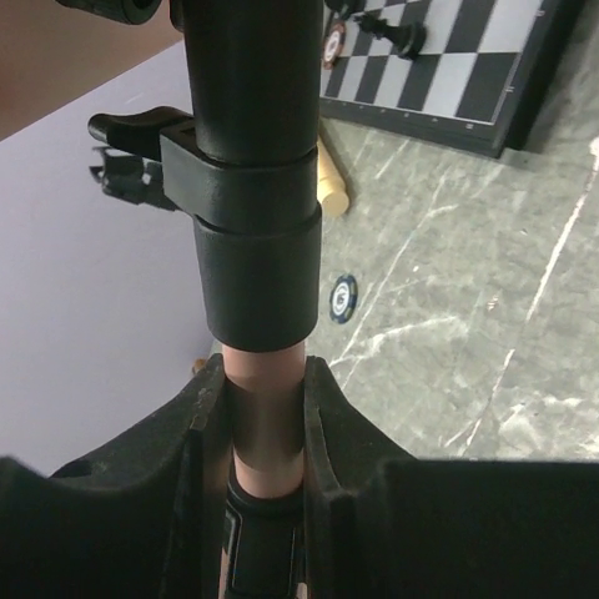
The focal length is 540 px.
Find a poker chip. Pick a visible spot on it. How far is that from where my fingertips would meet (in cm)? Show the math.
Where the fingertips would meet: pixel (268, 365), depth ≈ 14.9 cm
Poker chip: pixel (343, 293), depth ≈ 42.9 cm
Forward = object depth - fingertip depth = 42.9 - 14.9 = 28.0 cm
Right of the fingertips ≈ 4.9 cm
Down from the fingertips ≈ -2.1 cm
Total distance = √(forward² + right² + down²) = √(28.0² + 4.9² + (-2.1)²) = 28.5 cm
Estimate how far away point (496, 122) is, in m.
0.27
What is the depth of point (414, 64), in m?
0.35
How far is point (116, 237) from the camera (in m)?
0.72
